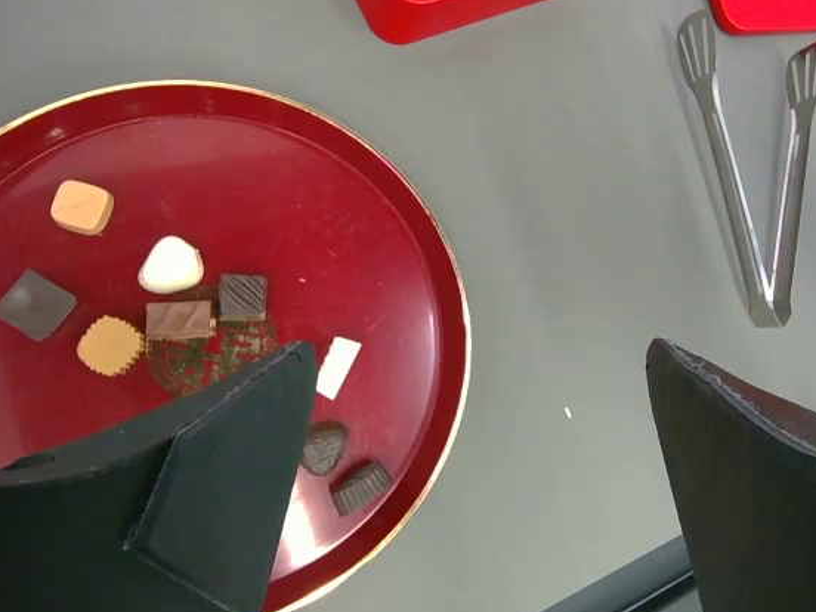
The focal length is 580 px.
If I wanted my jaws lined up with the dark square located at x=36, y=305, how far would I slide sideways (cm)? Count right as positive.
-22.6

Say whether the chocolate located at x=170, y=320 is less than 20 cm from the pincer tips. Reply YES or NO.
NO

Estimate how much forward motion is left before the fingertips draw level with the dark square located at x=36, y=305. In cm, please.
9.4

